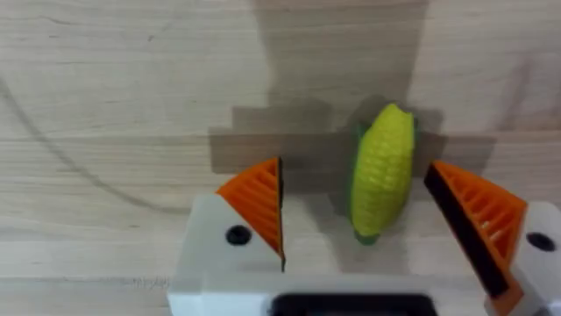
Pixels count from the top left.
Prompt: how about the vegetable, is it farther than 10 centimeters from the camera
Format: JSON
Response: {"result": true}

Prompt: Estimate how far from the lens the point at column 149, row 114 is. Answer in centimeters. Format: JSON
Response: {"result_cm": 19.2}

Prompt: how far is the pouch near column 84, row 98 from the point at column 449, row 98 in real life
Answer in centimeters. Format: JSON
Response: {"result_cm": null}

